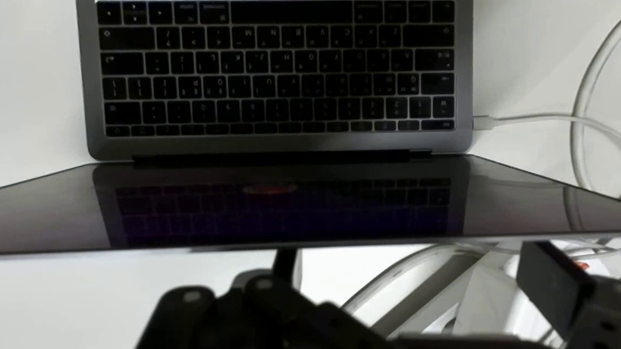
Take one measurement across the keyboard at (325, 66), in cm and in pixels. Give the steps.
Physical span ≈ 27.1 cm
Opposite edges: (100, 69), (454, 65)
Span in the image = √((454 - 100)² + (69 - 65)²) = 354 px
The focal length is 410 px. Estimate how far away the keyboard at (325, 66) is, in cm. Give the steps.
Depth = focal length × physical span / span in the image = 410 × 27.1 / 354 = 31.4 cm
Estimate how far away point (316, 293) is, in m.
0.338
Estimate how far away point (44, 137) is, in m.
0.315
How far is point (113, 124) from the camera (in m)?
0.309
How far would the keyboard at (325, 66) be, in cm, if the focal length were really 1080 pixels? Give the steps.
Depth = focal length × physical span / span in the image = 1080 × 27.1 / 354 = 82.7 cm
